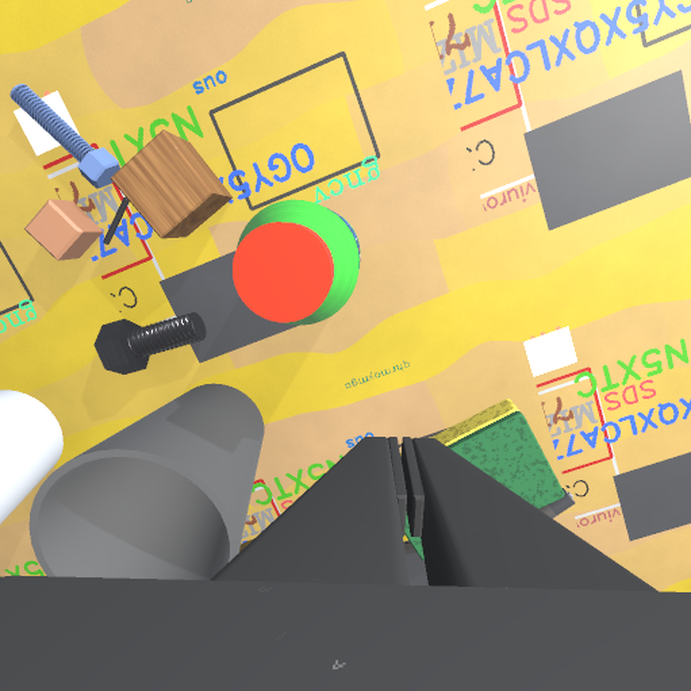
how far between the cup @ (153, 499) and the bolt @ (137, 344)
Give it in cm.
8
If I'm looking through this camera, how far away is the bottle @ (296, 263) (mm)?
135
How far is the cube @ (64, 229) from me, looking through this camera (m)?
0.22
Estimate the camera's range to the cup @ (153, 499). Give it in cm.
23
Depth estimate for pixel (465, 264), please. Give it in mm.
237
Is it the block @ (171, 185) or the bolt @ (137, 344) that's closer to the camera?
block
